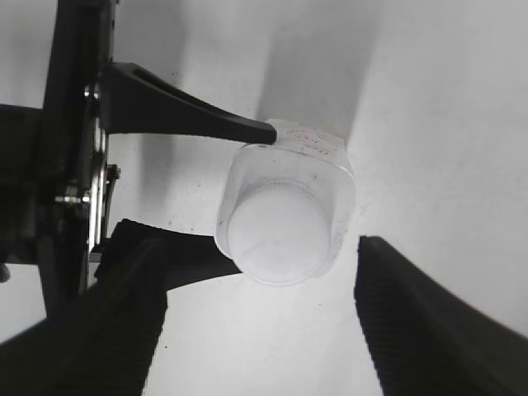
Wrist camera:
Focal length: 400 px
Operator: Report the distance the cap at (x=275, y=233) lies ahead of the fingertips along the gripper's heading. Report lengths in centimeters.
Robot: Approximately 2.1 centimeters
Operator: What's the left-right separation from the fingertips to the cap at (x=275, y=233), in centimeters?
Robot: Right: 0.5 centimeters
